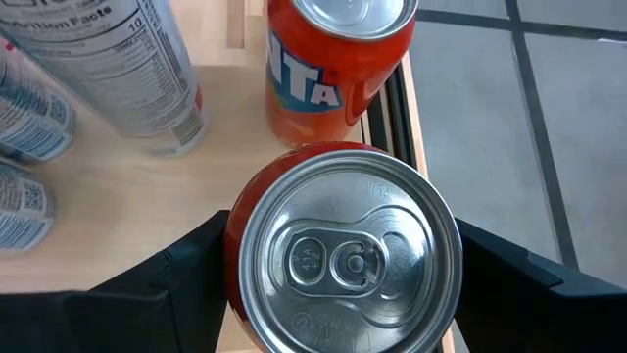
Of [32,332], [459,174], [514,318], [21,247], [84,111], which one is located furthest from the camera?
[459,174]

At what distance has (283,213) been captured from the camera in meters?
0.077

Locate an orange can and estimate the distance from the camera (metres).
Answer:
[332, 69], 0.129 metres

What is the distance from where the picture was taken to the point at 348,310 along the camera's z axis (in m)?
0.077

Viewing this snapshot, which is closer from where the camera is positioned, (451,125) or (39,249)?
(39,249)

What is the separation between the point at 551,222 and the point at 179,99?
1647 mm

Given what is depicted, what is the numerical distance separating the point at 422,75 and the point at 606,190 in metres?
1.003

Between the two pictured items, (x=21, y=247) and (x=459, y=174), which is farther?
(x=459, y=174)

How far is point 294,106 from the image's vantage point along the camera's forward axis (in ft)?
0.544

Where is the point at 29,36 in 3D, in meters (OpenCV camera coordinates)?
(-0.087, -0.042, 0.097)

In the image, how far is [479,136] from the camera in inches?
55.49

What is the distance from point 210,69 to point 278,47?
120mm

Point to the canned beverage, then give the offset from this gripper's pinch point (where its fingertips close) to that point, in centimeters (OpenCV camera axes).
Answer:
(343,265), offset (-0.3, 0.4, -3.1)

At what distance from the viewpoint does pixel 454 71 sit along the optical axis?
147.9cm

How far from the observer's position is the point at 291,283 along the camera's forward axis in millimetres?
76

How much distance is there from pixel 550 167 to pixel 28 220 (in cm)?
177.0

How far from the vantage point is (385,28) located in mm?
123

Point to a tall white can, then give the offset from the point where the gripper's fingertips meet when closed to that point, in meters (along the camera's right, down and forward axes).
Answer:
(127, 69), offset (-0.081, -0.058, 0.011)

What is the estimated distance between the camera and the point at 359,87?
0.470ft

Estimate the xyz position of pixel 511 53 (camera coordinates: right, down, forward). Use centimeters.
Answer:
(100.4, -59.8, 156.5)
